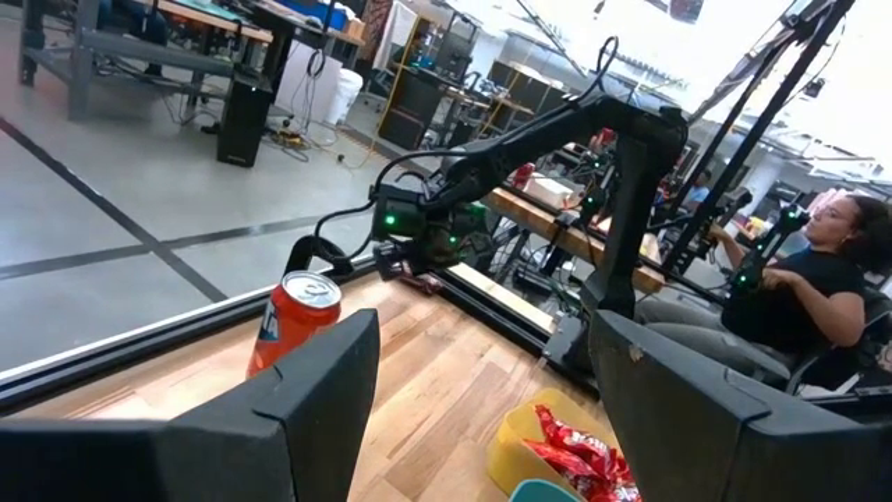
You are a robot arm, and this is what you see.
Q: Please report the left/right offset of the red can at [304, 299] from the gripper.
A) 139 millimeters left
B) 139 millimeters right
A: A
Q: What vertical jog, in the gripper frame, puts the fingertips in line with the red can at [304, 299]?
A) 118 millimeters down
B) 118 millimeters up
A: A
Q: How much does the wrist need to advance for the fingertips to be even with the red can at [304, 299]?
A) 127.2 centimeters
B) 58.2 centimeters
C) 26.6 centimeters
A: C
